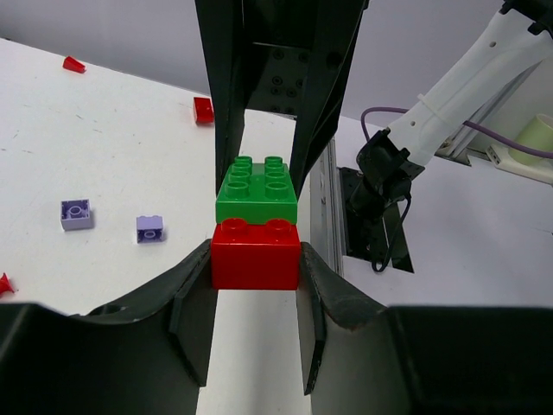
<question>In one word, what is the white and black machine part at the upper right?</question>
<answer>Arm</answer>
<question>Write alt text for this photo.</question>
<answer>Black robot grippers hold a green toy brick and a red one together above a white table with a few small pieces scattered on it.</answer>
<question>How far is the red brick at (256, 253) from me, looking through this camera? Tell me briefly.</question>
<answer>Looks like 120 mm.</answer>
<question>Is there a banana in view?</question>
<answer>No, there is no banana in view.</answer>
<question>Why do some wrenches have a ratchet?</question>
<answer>A ratchet lets you keep turning a fastener without lifting the wrench off and repositioning it after each stroke.</answer>
